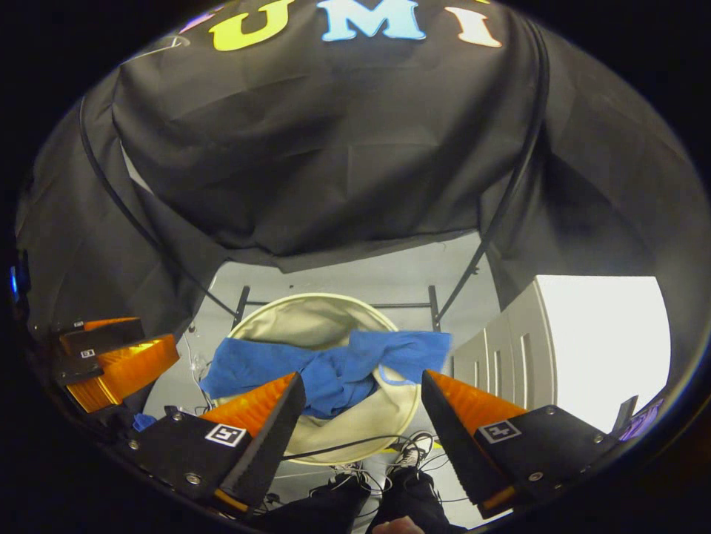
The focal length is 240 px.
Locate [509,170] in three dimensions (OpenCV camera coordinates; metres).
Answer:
(0.622, -0.455, 0.743)

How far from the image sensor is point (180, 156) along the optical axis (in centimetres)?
56.9

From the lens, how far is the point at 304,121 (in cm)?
59.0

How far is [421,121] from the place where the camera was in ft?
2.040

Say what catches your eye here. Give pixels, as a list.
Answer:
- round laundry hamper [301, 315]

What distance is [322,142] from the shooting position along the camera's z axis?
65.3 cm

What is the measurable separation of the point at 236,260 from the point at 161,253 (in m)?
0.367

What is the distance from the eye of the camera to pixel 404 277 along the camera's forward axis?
0.946 m

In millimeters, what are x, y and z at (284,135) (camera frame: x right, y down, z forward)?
(-225, -469, 615)

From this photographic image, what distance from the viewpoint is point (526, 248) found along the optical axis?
0.828 meters

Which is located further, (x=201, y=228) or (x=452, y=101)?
(x=201, y=228)

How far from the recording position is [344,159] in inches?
27.79

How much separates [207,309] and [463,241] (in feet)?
4.102

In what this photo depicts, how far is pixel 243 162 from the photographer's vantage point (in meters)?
0.654

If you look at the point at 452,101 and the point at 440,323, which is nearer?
the point at 452,101

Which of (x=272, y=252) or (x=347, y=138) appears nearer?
(x=347, y=138)

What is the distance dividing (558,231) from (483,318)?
19.80 inches

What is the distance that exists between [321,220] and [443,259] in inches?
21.50
